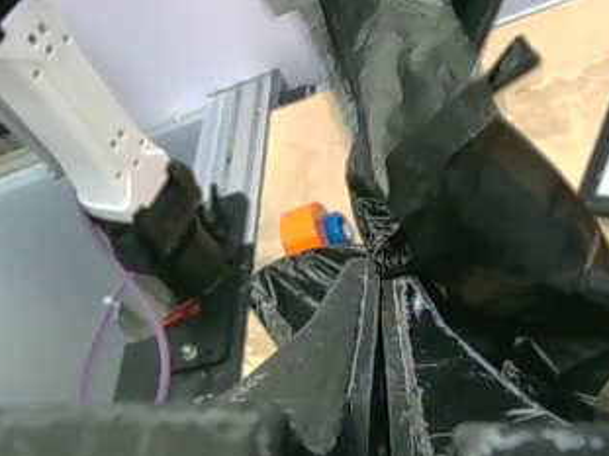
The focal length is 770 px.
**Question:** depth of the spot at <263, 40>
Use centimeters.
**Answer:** Approximately 90.2 cm.

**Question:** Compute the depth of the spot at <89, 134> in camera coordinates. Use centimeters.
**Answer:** About 57.4 cm from the camera.

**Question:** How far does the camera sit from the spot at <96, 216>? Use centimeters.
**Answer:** 64.4 cm, roughly.

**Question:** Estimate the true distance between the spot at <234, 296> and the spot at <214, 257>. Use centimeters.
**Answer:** They're about 4.0 cm apart.

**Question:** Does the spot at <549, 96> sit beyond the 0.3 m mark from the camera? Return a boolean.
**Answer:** true

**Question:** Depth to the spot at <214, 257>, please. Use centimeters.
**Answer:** Around 72.2 cm.

